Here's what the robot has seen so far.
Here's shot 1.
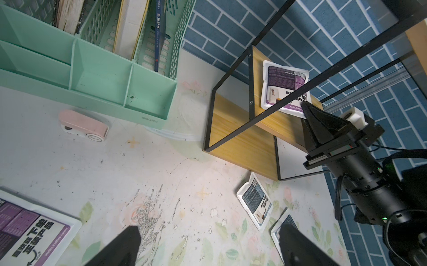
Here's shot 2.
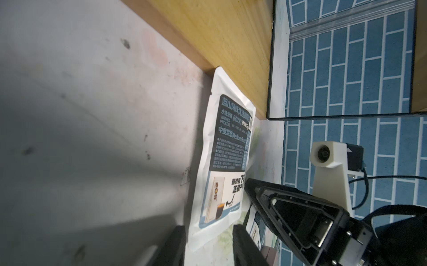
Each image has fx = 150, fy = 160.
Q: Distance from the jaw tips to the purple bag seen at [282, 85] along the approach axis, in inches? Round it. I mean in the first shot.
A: 10
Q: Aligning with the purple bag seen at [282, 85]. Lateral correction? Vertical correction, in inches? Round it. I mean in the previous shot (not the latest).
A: right: 6, up: 2
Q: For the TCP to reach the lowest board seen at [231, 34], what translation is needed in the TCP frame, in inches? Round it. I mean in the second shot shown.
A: right: 1, up: 4, forward: 3
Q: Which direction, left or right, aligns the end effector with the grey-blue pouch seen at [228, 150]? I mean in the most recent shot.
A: right
